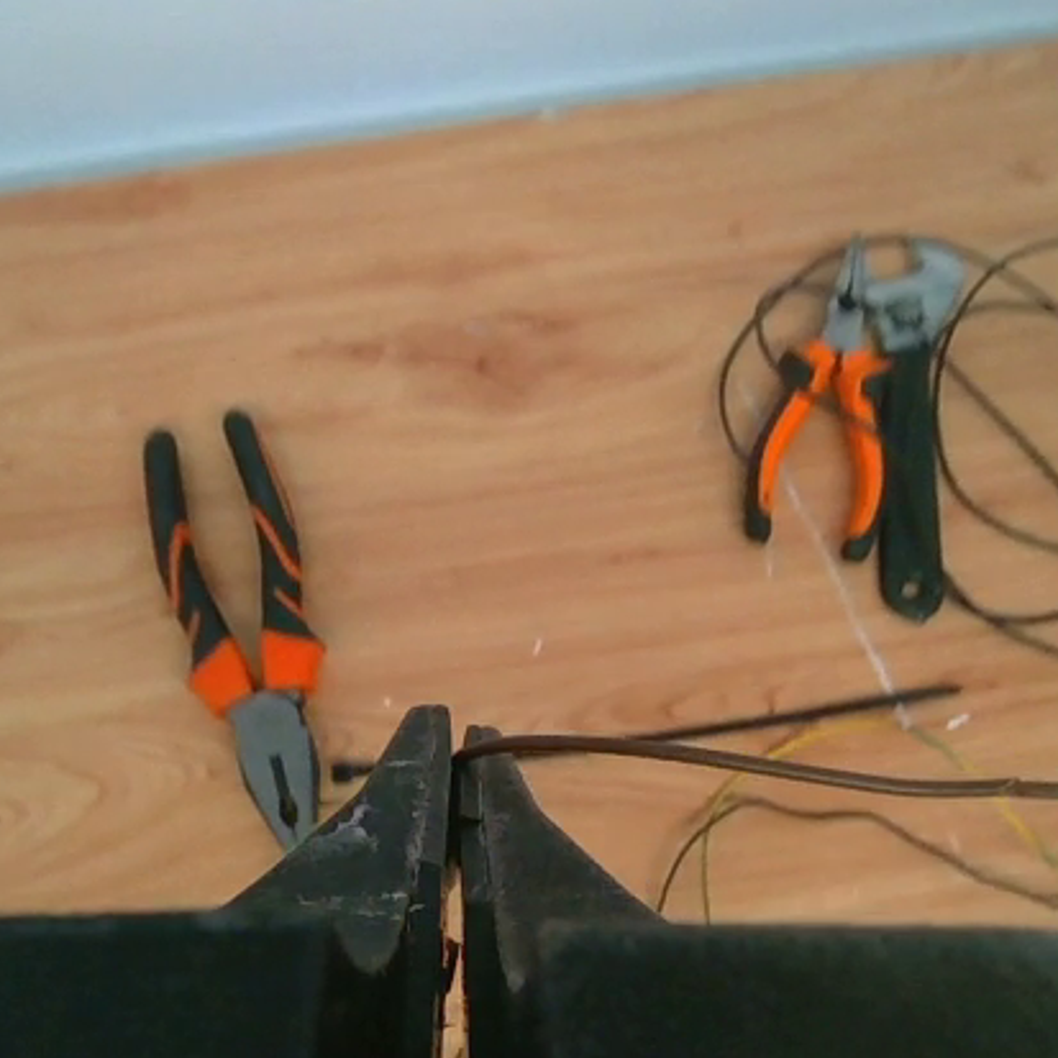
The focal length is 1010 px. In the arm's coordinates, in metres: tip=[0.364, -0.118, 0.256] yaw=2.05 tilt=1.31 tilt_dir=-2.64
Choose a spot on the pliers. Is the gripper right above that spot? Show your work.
Pliers: at (262, 708)
Spot straight below the gripper: (510, 940)
Offset right in the picture ~ -0.094 m
Offset up in the picture ~ 0.083 m
Picture right, in the arm's axes = (cos(yaw), sin(yaw)) = (cos(2.05), sin(2.05)) = (-0.461, 0.887)
Picture up, in the arm's axes = (-sin(yaw), cos(yaw)) = (-0.887, -0.461)
Move = offset right * picture right + offset up * picture up = -0.094 * (-0.461, 0.887) + 0.083 * (-0.887, -0.461) = (-0.030, -0.122) m
New position = tip + move = (0.364, -0.118) + (-0.030, -0.122) = (0.334, -0.240) m
Distance to move = sqrt((-0.030)**2 + (-0.122)**2) = 0.126 m
Lined up (within 0.02 m)? 0.126 >= 0.02, so no
